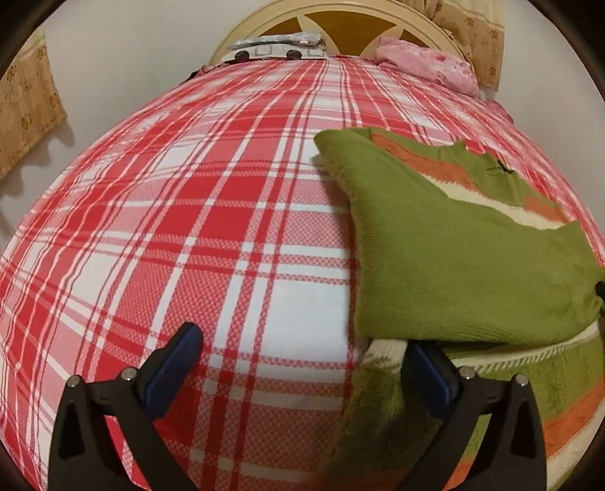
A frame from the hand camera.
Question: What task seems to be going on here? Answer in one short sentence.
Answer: A garment seems to be being folded on a bed.

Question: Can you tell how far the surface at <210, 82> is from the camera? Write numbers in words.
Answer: five hundred twenty-seven millimetres

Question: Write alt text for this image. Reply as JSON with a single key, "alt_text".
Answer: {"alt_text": "A wide-angle view from a gripper over a bed with a red and white plaid cover, with a partly folded green garment with orange and cream stripes on the right."}

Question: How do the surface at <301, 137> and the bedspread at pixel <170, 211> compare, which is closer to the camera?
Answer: the bedspread at pixel <170, 211>

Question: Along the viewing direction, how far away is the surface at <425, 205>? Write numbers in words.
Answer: one hundred twenty-one millimetres

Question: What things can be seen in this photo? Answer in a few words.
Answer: Bed, plaid bedspread, pillows, headboard, curtains, green striped garment, gripper

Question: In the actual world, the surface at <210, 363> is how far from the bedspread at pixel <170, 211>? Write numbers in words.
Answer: one hundred twenty-four millimetres

